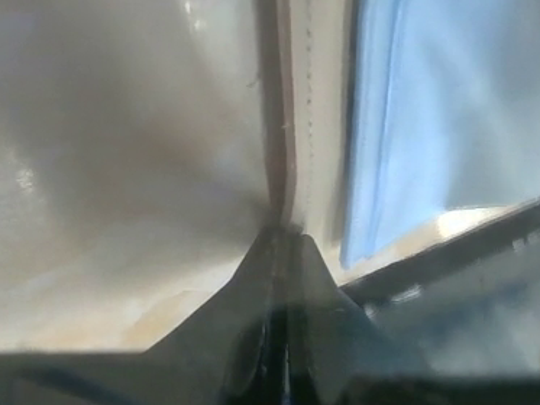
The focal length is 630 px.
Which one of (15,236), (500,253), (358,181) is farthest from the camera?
(500,253)

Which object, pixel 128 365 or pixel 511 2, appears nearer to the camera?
pixel 128 365

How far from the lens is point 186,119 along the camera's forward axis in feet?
0.34

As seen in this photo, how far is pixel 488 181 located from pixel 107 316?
10.0cm

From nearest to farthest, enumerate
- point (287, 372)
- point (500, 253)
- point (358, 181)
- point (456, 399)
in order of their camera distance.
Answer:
point (456, 399) → point (287, 372) → point (358, 181) → point (500, 253)

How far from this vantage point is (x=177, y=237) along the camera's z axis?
0.433 feet

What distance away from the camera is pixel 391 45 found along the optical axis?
103mm

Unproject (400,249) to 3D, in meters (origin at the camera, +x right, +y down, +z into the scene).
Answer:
(0.042, 0.015, 0.203)

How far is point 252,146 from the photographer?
0.385ft

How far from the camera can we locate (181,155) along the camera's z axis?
0.360 feet

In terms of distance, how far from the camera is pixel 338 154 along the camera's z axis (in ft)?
0.41

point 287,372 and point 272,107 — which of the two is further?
point 272,107

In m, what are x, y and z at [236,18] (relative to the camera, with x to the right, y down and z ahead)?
(-0.005, -0.027, 0.089)

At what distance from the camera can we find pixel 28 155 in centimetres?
9.3

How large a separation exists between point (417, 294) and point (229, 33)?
7.41 inches

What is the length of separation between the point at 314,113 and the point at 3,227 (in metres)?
0.06

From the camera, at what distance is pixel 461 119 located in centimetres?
13.2

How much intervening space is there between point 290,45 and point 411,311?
7.75 inches

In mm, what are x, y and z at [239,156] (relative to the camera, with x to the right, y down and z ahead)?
(-6, -9, 118)

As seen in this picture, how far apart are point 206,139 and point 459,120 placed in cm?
5.7

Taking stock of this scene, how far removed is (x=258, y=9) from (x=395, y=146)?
52 millimetres

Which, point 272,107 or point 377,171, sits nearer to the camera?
point 272,107

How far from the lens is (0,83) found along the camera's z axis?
0.261 feet
